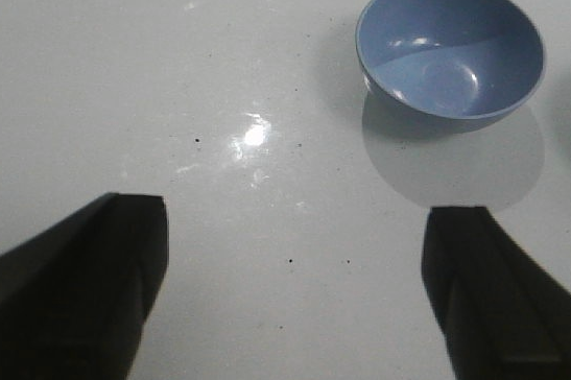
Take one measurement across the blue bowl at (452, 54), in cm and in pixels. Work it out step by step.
Actual size ≈ 13.2 cm
Edge pixels: (357, 28), (541, 77)
Size in pixels = sqrt((541 - 357)^2 + (77 - 28)^2) = 190 px
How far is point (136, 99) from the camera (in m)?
0.406
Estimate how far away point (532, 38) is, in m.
0.377
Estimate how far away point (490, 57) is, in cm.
41.0
